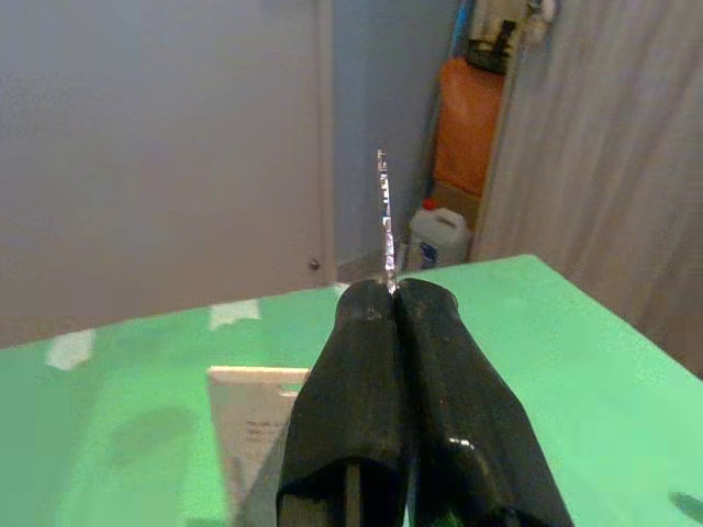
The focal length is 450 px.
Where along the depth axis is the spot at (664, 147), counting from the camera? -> 0.73 meters.
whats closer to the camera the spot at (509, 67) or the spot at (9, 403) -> The spot at (9, 403).
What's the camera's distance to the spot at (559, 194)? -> 0.88 meters.
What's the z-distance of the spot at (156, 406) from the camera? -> 0.34 meters.
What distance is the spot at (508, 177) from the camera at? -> 0.95 meters.
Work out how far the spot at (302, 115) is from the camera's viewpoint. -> 0.91 meters.
